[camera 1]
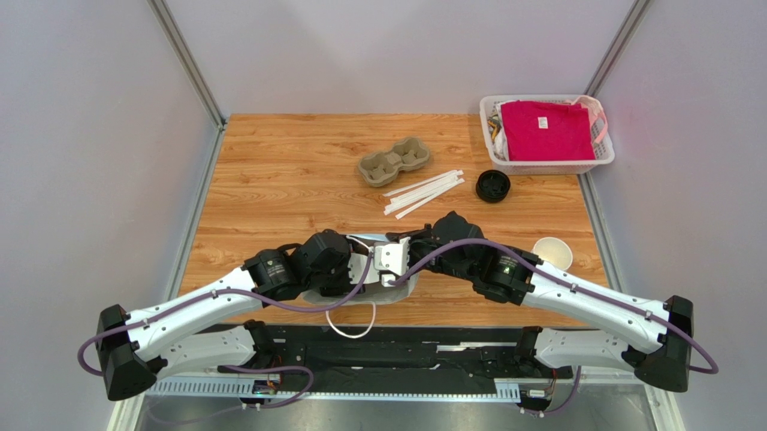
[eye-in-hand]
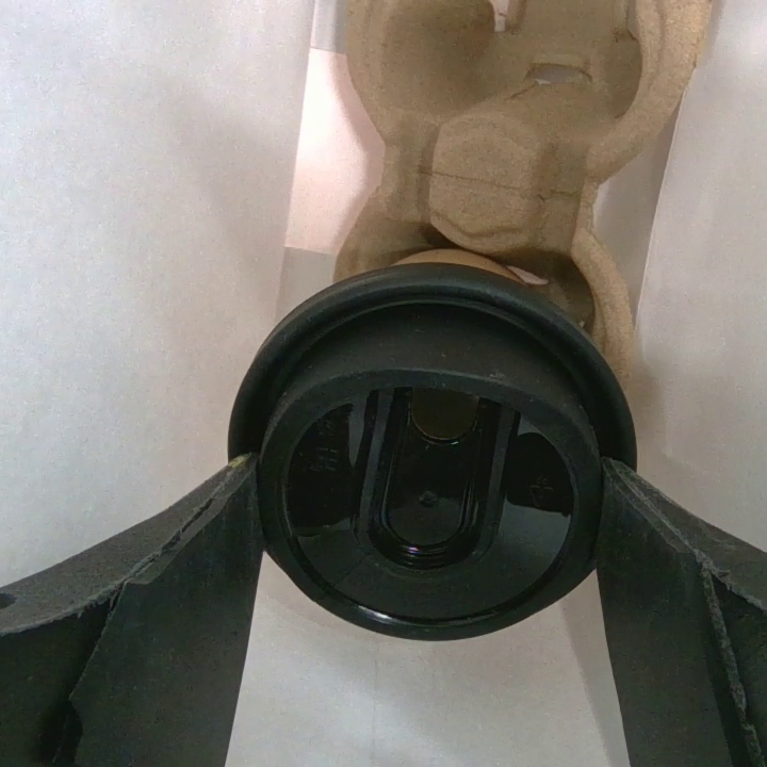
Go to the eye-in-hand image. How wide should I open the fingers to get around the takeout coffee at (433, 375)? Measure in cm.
7.6cm
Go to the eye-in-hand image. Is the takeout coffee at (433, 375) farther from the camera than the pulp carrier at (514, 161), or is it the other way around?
the pulp carrier
